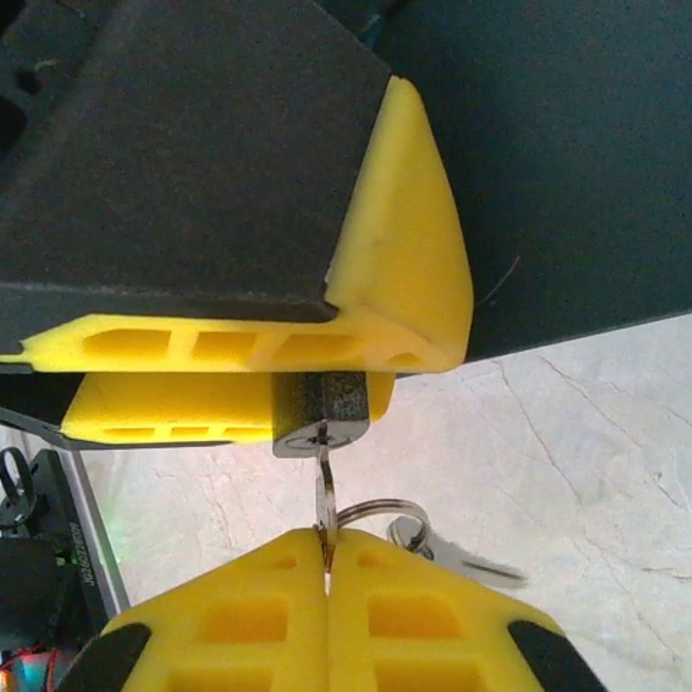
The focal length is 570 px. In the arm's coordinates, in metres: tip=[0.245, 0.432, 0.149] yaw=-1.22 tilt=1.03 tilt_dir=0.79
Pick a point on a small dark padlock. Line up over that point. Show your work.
Small dark padlock: at (322, 413)
Spot straight below the gripper: (555, 584)
Error right in the image ≈ 0.009 m, ignoring height (the point only appears left of the landing spot because of the viewpoint)
Error up in the image ≈ 0.020 m
Image right, in the arm's axes = (cos(yaw), sin(yaw)) = (cos(-1.22), sin(-1.22)) = (0.344, -0.939)
Image up, in the arm's axes = (-sin(yaw), cos(yaw)) = (0.939, 0.344)
Move = error right × image right + error up × image up = 0.009 × (0.344, -0.939) + 0.020 × (0.939, 0.344) = (0.022, -0.002) m
Target = tip + move = (0.245, 0.432) + (0.022, -0.002) = (0.267, 0.430) m
Distance to move = √(0.022² + (-0.002)²) = 0.022 m
Already lined up (within 0.02 m)? 0.022 ≥ 0.02, so no
